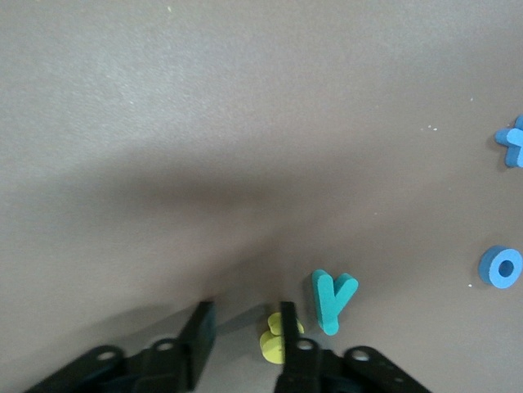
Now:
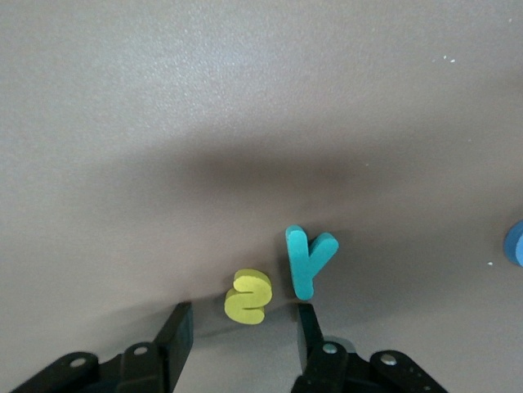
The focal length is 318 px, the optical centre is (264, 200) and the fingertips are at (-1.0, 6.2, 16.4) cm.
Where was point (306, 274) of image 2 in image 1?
[332, 312]
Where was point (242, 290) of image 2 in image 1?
[279, 333]
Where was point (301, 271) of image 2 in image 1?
[329, 310]
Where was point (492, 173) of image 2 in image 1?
[466, 213]
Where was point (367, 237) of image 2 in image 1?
[378, 273]
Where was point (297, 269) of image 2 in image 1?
[325, 309]
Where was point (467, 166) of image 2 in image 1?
[448, 209]
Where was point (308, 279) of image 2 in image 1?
[334, 316]
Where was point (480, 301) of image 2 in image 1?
[465, 318]
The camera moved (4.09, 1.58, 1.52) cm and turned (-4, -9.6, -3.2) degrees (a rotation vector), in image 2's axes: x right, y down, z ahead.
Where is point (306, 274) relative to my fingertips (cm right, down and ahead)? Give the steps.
Same point in image 1: (332, 312)
Lens distortion: small
Without the rotation = (332, 312) rotated by (4, 9.6, 3.2) degrees = (382, 298)
Parallax in x = 382 - 306 = 76 px
Pixels from centre = 382 - 264 = 118 px
Depth = (focal length · move right - pixels from centre · move ahead) / parallax = (318 · 4.09 - 118 · 1.52) / 76 = (1300.62 - 179.36) / 76 = 1121.26 / 76 = 14.8 cm
Right of the camera = (x - centre x) · depth / focal length = (306 - 264) · 14.8 / 318 = 2.0 cm
Down from the camera = (y - centre y) · depth / focal length = (274 - 200) · 14.8 / 318 = 3.4 cm
From the fingertips = (right, down, depth) - fingertips = (2.0, 3.4, 14.8) - (-1.0, 6.2, 16.4) = (3.0, -2.8, -1.6) cm
Would the fingertips close on that exact spot? no
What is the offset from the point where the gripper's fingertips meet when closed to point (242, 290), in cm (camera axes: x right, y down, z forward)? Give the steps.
Same point in image 1: (279, 333)
Lens distortion: small
Without the rotation = (279, 333) rotated by (4, 9.6, 3.2) degrees = (325, 312)
Parallax in x = 325 - 242 = 83 px
Pixels from centre = 325 - 264 = 61 px
Depth = (focal length · move right - pixels from centre · move ahead) / parallax = (318 · 4.09 - 61 · 1.52) / 83 = (1300.62 - 92.72) / 83 = 1207.9 / 83 = 14.6 cm
Right of the camera = (x - centre x) · depth / focal length = (242 - 264) · 14.6 / 318 = -1.0 cm
Down from the camera = (y - centre y) · depth / focal length = (290 - 200) · 14.6 / 318 = 4.1 cm
From the fingertips = (right, down, depth) - fingertips = (-1.0, 4.1, 14.6) - (-1.0, 6.2, 16.4) = (0.0, -2.1, -1.8) cm
Would the fingertips close on that exact spot? no
